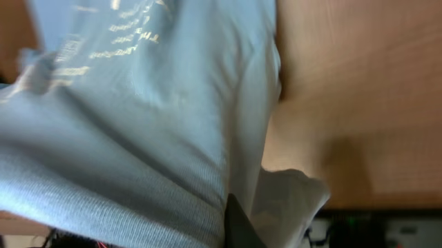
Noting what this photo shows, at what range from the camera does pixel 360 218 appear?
0.280m

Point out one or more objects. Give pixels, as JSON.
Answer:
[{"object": "T-shirt", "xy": [138, 138]}]

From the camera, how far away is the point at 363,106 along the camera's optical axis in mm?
262

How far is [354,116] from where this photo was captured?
268 mm

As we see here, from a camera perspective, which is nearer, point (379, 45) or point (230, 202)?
point (230, 202)

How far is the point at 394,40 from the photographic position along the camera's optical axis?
0.776ft

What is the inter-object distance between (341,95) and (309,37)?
80mm

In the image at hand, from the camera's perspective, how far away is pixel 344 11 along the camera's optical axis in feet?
0.804

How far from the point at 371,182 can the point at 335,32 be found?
19.0cm

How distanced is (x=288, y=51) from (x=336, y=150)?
5.50 inches

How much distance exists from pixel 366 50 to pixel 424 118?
97 millimetres

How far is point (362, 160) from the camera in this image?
276 millimetres

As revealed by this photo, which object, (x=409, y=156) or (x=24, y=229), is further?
(x=24, y=229)

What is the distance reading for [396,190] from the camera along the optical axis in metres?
0.270

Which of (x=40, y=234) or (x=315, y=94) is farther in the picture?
(x=40, y=234)

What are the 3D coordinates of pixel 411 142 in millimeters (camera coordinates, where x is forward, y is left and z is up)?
(254, -220, -22)

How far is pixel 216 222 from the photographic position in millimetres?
71

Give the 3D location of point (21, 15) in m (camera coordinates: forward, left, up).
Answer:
(0.416, 0.369, 0.202)
